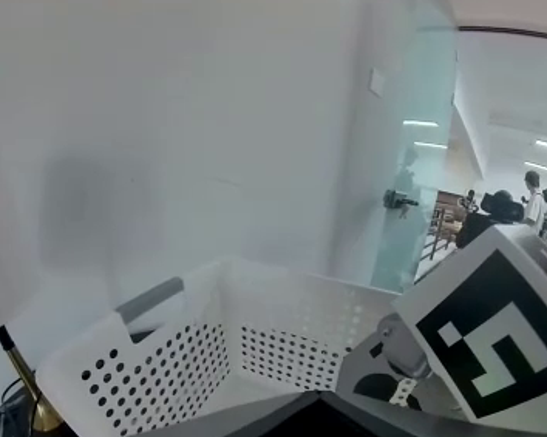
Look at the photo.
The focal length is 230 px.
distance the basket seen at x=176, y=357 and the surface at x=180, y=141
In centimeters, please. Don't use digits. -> forty-two centimetres
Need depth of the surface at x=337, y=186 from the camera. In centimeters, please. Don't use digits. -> eighty-three centimetres
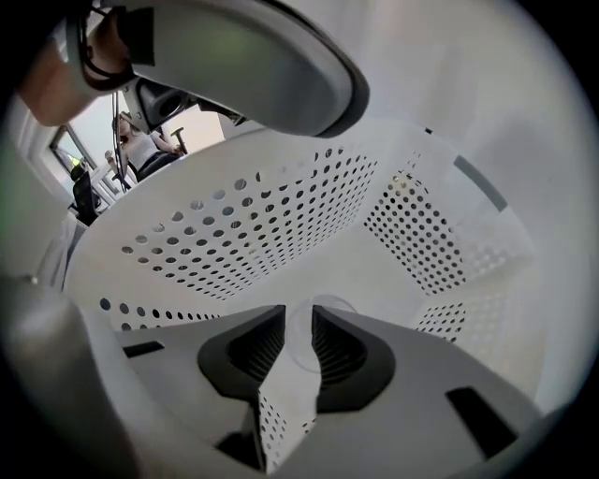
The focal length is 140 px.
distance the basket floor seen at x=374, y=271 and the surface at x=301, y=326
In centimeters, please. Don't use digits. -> sixteen centimetres
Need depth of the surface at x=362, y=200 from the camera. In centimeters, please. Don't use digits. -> twenty-two centimetres
